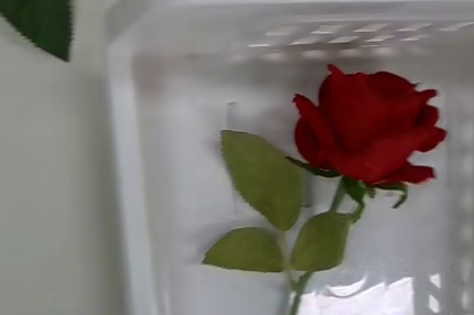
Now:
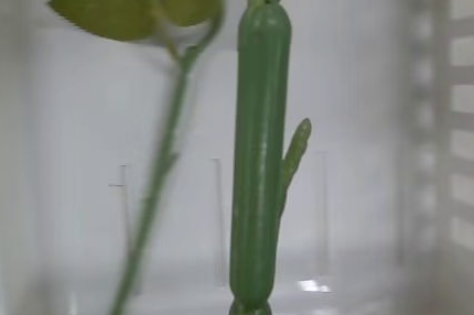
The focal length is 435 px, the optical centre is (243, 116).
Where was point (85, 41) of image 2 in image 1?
[220, 275]
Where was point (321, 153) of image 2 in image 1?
out of view
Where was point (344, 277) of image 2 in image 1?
out of view
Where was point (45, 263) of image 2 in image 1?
out of view
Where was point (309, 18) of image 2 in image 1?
[384, 236]
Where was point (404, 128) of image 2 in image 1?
[450, 308]
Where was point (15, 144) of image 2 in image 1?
out of view
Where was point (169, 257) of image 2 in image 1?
out of view
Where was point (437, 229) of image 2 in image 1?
out of view
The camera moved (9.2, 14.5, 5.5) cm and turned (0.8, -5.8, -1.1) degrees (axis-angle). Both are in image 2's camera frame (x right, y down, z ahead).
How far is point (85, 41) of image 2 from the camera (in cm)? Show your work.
In image 1: (220, 275)
Lens distortion: small
With the camera's turn undone = (220, 275) rotated by (-0.8, 5.8, 1.1) degrees = (261, 282)
Parallax in y = 282 - 41 = 241 px
Pixels from centre = 282 - 116 = 166 px
Depth = (focal length * move down - pixels from centre * move ahead) / parallax = (435 * 14.5 - 166 * 5.5) / 241 = (6307.5 - 913) / 241 = 5394.5 / 241 = 22.4 cm
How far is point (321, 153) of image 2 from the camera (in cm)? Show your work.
In image 1: out of view, so can't triangulate
Estimated depth ~ 24.3 cm
